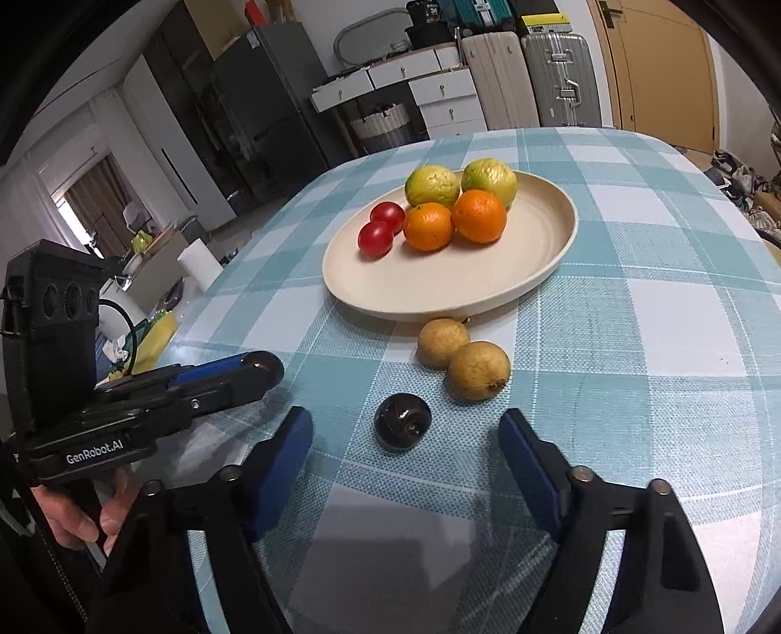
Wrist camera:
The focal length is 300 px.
Is the red tomato at (375, 238) narrow enough to go between the gripper's fingers at their full opening of 4 cm?
1. Yes
2. No
Answer:
1. Yes
As the camera sees it, how much left or right, up or down, and forward or back does the red tomato at (375, 238) need to travel to get to the plate at (462, 280)?
1. 6.1 cm left, then 4.1 cm up, then 3.6 cm back
2. 6.1 cm left, then 4.1 cm down, then 3.6 cm back
3. 6.1 cm right, then 4.1 cm up, then 3.6 cm back
4. 6.1 cm right, then 4.1 cm down, then 3.6 cm back
Answer:
4. 6.1 cm right, then 4.1 cm down, then 3.6 cm back
